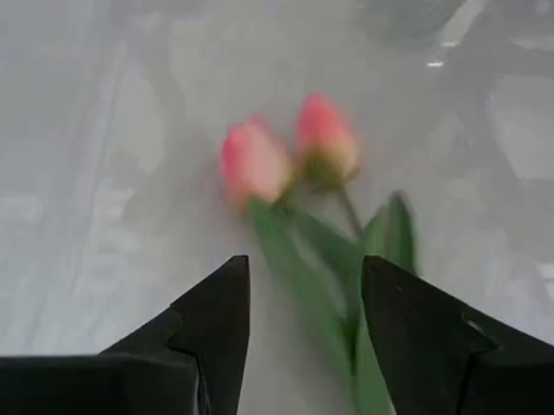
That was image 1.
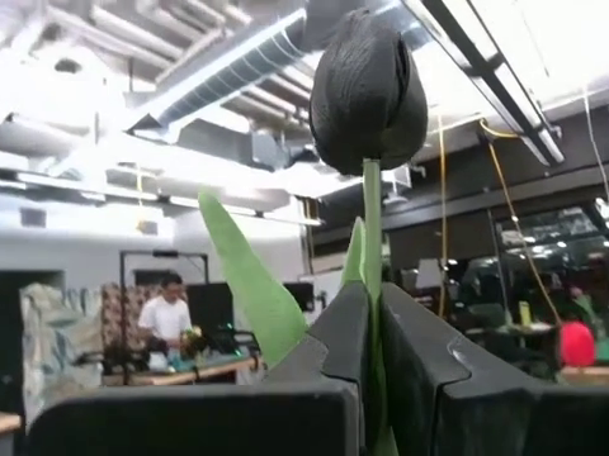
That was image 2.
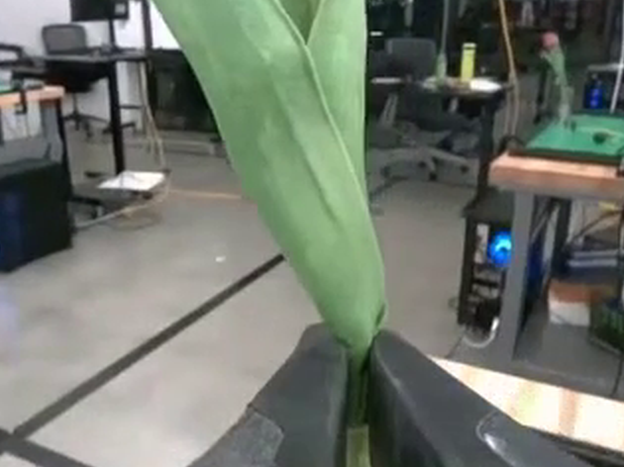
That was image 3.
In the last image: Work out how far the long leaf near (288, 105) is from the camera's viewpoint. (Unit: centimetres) That's 9.3 cm.
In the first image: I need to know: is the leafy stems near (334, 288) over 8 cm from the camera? yes
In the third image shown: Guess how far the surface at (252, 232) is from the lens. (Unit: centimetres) The surface at (252, 232) sits about 381.2 cm away.
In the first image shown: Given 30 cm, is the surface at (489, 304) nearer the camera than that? yes
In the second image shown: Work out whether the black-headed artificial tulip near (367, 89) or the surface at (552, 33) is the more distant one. The surface at (552, 33) is more distant.
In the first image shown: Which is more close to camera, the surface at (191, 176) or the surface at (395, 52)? The surface at (191, 176), I think.
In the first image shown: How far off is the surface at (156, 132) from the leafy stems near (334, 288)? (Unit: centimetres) About 12.2 cm.
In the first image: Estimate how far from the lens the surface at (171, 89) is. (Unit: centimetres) Approximately 22.4 cm.
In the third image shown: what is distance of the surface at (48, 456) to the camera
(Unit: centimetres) I'd say 188.3 cm.
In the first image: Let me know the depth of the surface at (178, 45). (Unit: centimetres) Approximately 23.8 cm.
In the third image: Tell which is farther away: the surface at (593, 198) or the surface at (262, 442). the surface at (593, 198)
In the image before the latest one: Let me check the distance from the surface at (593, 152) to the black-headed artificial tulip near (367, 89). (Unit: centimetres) It's about 499.1 cm.
